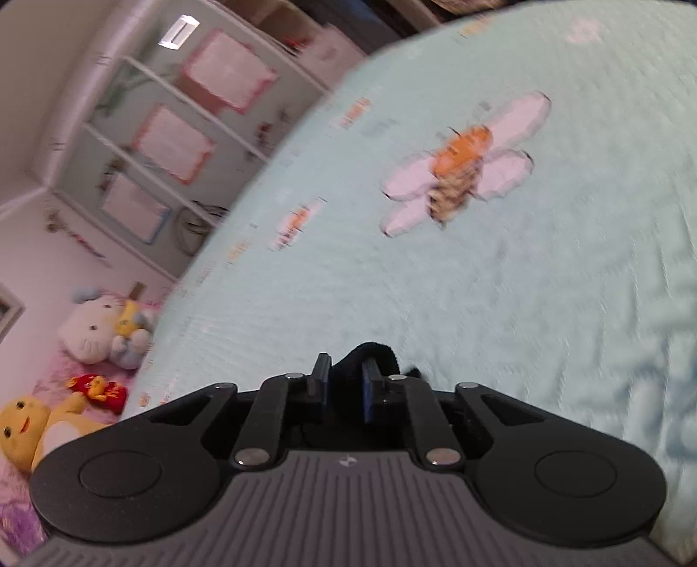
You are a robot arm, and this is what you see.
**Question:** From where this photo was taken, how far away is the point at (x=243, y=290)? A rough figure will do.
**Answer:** 55 cm

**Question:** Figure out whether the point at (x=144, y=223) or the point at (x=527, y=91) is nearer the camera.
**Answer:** the point at (x=527, y=91)

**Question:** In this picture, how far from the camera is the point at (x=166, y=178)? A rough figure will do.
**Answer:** 221 cm

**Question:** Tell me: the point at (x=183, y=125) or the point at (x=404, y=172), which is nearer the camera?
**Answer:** the point at (x=404, y=172)

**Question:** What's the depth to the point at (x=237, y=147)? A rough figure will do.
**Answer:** 221 cm

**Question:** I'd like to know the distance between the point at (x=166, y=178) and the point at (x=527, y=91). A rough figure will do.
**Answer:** 267 cm

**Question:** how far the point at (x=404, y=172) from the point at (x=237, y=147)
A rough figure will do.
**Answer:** 230 cm

